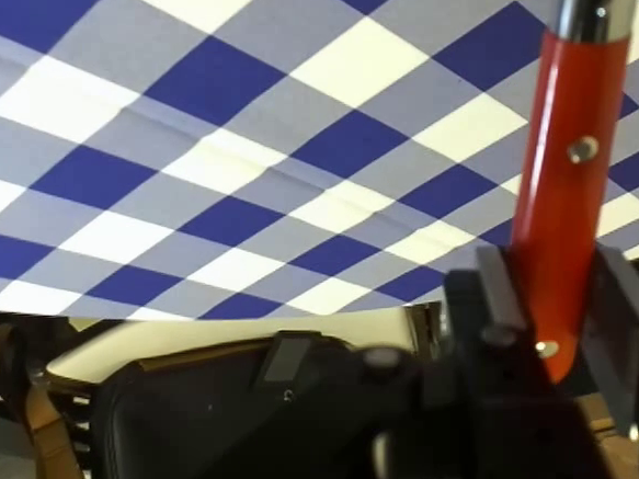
**Question:** depth of the spoon at 572,145
(Unit: millimeters) Digits only.
**Answer:** 134

**Question:** depth of the spot at 111,394
(Unit: millimeters) Digits only.
**Answer:** 1051

**Question:** depth of the spot at 300,155
(Unit: millimeters) Digits only.
**Answer:** 392

**Question:** depth of the spot at 403,287
(Unit: millimeters) Digits only.
**Answer:** 559

**Question:** depth of the spot at 197,49
(Unit: millimeters) Digits only.
**Answer:** 318

**Question:** depth of the spot at 363,387
(Unit: millimeters) Digits only.
**Answer:** 114

**Question:** Tell me the distance between the camera and the spot at 485,446. (Unit: millimeters) Digits only.
**Answer:** 99

